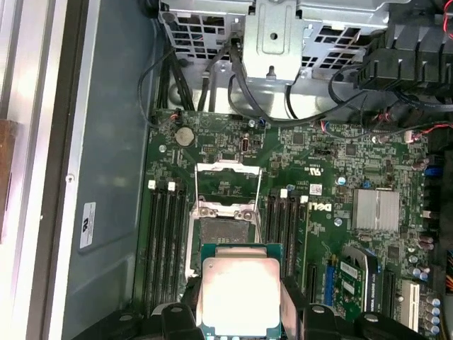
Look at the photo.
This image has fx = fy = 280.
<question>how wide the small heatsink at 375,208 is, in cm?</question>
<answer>4.8cm wide.</answer>
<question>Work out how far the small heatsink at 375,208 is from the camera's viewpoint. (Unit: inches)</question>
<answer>Roughly 11.4in.</answer>
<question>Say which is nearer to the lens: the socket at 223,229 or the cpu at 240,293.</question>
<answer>the cpu</answer>
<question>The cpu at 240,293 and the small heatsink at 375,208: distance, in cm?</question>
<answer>20.4cm or so.</answer>
